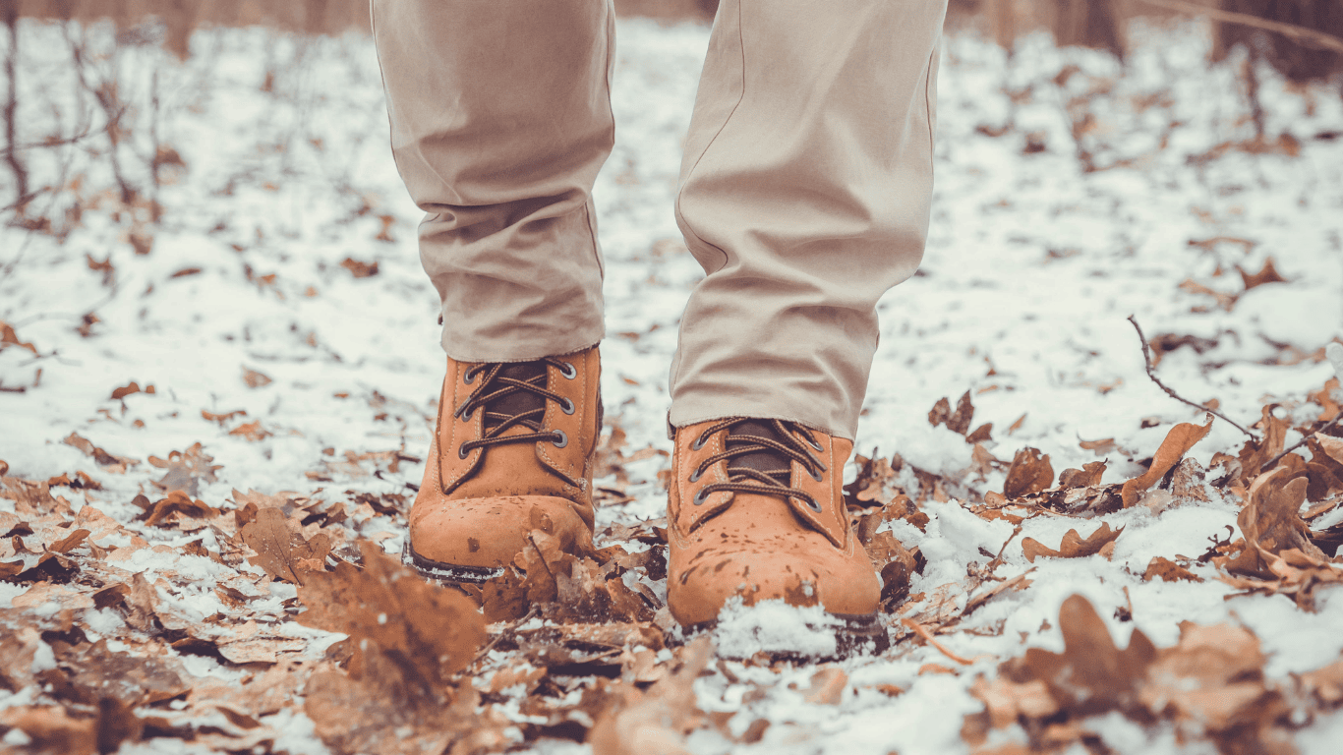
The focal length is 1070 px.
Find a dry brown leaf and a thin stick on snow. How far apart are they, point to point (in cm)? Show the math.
Dry brown leaf: pixel (395, 614), depth ≈ 47.8 cm
Thin stick on snow: pixel (1173, 392), depth ≈ 61.4 cm
Gap across the image ≈ 42.4 cm
Depth gap = 61.4 − 47.8 = 13.6 cm
Total distance = √(gap across the image² + depth gap²) = √(42.4² + 13.6²) = 44.5 cm
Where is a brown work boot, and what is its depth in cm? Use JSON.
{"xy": [506, 465], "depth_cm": 68.5}
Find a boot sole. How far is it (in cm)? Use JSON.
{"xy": [845, 637], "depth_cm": 52.9}
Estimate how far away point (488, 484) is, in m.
0.680
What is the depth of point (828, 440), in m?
0.624
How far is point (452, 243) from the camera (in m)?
0.725
